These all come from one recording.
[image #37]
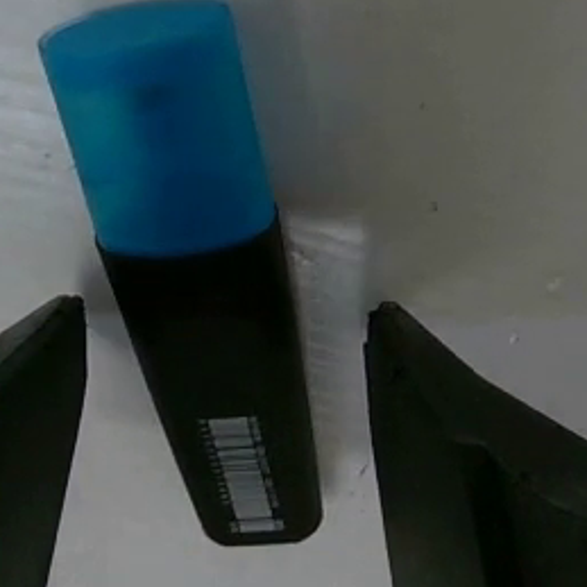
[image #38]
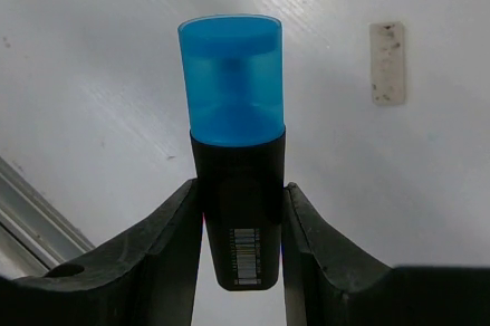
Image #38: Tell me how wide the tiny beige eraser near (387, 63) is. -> Looks like 23 millimetres.
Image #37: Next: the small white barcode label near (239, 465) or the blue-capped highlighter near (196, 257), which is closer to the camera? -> The blue-capped highlighter is nearer.
